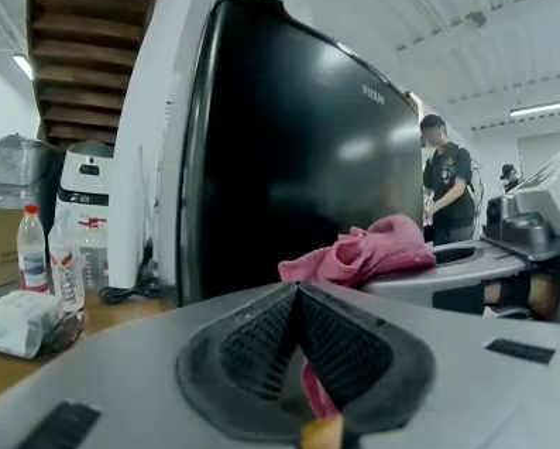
Q1. So which is further, the fridge at (275, 161) or the spot at pixel (402, 100)?
A1. The spot at pixel (402, 100)

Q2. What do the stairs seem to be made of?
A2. Brown wood, it seems

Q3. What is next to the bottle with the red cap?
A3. Another clear plastic bottle stands next to the bottle with the red cap.

Q4. Under 100 millimeters from the camera, the spot at pixel (371, 187)?
A4. No

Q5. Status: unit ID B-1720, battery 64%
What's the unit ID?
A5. The unit ID is B-1720.

Q6. The spot at pixel (433, 76) further away than the spot at pixel (302, 95)?
A6. Yes

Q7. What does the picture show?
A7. A gripper's view of a pink cloth in front of a large, glossy black appliance-like object, with bottles to the left and people in dark clothes in the background.

